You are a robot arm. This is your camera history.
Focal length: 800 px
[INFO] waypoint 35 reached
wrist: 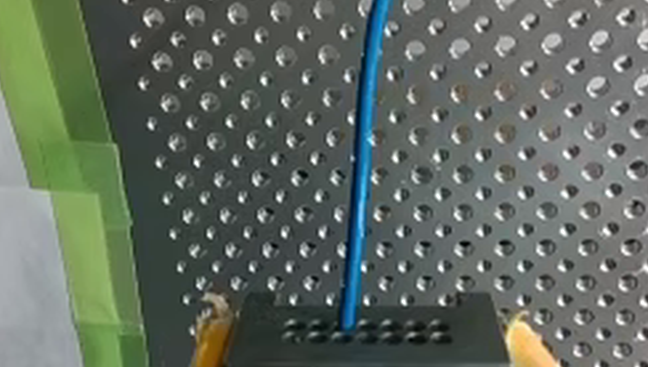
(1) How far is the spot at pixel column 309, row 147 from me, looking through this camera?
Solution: About 39.0 centimeters.
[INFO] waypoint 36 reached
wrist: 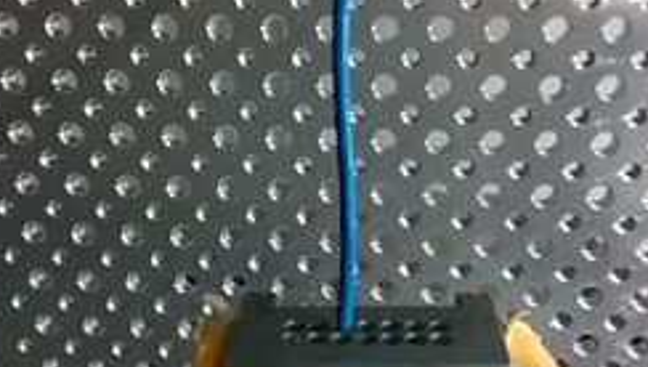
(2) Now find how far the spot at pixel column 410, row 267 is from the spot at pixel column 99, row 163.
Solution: About 12.8 centimeters.
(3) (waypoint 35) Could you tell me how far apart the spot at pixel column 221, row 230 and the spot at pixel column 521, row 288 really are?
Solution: About 15.7 centimeters.
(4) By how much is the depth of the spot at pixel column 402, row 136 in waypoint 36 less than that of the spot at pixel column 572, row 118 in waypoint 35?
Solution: 6.7 centimeters.
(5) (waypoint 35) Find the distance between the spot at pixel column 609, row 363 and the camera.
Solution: About 41.1 centimeters.
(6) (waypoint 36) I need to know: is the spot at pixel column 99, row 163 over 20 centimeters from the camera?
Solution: Yes.
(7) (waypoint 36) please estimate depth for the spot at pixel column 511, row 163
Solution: About 29.5 centimeters.
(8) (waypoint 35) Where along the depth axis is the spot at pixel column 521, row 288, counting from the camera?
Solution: About 40.2 centimeters.
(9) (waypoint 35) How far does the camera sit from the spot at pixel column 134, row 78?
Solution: About 39.1 centimeters.
